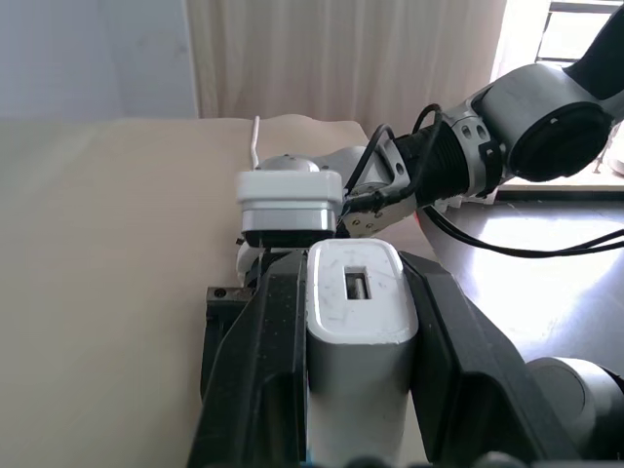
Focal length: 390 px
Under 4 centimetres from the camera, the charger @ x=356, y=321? no
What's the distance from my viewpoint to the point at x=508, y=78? around 26.0 centimetres
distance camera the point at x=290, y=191 around 16.8 centimetres
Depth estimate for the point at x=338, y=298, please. around 8.1 centimetres
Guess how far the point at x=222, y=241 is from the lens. around 34.4 centimetres
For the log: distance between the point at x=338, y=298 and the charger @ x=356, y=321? around 0.7 centimetres
